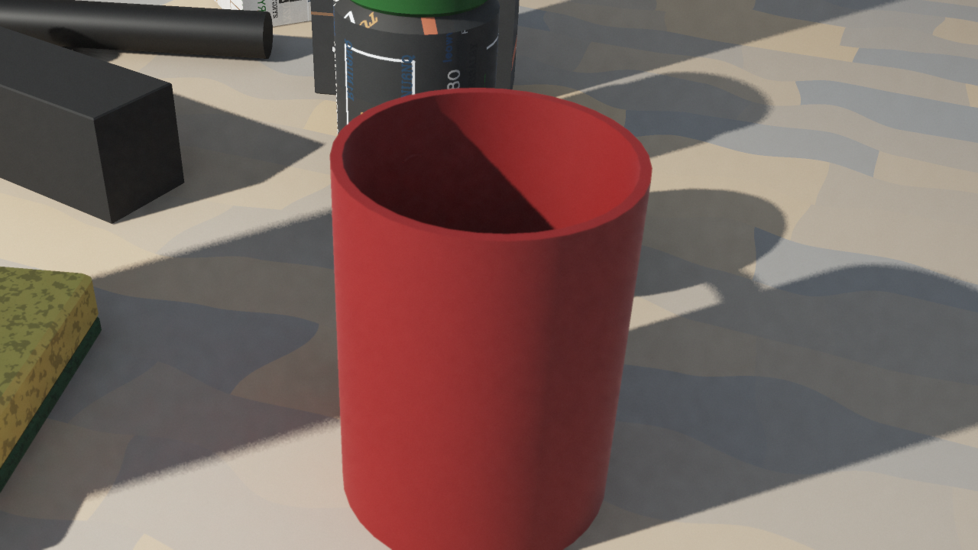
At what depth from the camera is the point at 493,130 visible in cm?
31.1

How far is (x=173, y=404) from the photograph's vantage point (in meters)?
0.35

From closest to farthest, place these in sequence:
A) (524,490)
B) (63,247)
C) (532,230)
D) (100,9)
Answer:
(524,490) → (532,230) → (63,247) → (100,9)

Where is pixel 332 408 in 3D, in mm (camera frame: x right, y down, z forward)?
(-51, 44, 355)

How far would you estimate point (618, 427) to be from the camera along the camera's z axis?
0.35 meters

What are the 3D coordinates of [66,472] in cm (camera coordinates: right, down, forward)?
(-12.7, 5.9, 32.6)

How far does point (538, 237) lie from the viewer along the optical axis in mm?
242

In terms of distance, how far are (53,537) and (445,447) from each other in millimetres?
119

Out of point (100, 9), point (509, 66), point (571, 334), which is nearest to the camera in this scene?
point (571, 334)

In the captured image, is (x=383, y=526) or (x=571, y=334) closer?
(x=571, y=334)

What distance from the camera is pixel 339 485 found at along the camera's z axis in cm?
32.7

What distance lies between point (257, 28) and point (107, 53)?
0.09 metres

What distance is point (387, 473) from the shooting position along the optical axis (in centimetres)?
29.1

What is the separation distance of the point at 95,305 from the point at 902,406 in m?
0.28

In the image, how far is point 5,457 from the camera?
318 millimetres

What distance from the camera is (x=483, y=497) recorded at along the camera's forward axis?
0.936 feet

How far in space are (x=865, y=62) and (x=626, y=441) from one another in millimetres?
367

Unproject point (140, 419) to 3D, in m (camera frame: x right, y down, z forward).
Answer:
(-0.111, 0.046, 0.346)

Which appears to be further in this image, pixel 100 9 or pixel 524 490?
pixel 100 9

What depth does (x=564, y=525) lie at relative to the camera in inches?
11.95

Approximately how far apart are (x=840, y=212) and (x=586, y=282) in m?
0.26

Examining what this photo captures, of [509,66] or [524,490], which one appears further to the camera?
[509,66]

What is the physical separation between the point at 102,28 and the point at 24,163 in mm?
142
